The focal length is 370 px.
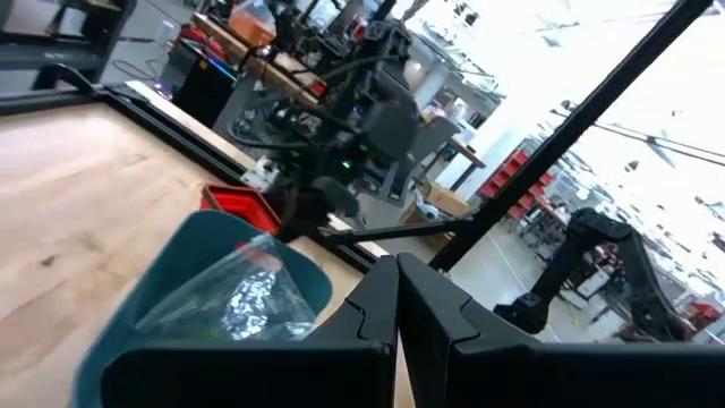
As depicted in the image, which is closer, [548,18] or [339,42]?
[339,42]

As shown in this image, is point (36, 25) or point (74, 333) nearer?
point (74, 333)

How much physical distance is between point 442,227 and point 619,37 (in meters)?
4.715

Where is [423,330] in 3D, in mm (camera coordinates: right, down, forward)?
(12, 25, 75)

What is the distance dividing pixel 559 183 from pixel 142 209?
5.243 metres

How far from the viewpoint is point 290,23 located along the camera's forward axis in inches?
84.99

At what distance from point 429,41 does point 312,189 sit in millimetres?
5004

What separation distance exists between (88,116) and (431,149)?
224.0 cm

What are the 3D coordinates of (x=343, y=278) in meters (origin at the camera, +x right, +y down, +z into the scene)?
(-0.043, 0.144, 0.745)

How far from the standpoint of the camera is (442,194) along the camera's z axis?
423.6 centimetres

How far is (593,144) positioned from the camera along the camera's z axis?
4.587m

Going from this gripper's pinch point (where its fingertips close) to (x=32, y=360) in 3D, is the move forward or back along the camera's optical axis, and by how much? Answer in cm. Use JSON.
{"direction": "forward", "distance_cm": 19.8}

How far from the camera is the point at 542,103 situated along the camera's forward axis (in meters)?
4.637

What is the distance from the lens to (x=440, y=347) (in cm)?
6.5

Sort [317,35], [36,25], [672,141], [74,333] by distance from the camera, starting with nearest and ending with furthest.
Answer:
[74,333] < [36,25] < [317,35] < [672,141]

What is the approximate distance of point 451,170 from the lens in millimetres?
4764

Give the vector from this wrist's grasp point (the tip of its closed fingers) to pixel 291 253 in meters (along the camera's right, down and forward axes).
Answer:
(-0.106, 0.041, 0.372)

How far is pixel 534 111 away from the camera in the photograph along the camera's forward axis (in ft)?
15.323

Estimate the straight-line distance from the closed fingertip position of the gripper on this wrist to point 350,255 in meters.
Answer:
0.705

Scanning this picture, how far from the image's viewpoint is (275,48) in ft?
7.386

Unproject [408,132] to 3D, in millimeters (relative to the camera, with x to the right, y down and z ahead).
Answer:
(50, -87, 428)

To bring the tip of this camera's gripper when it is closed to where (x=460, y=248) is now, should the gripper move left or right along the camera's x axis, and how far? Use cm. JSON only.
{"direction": "right", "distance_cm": 19.6}

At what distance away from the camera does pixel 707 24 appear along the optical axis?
10.527 feet

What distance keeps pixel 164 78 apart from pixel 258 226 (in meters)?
2.447

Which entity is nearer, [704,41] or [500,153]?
[704,41]

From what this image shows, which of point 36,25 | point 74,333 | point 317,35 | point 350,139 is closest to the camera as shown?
point 74,333

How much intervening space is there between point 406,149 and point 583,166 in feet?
16.897
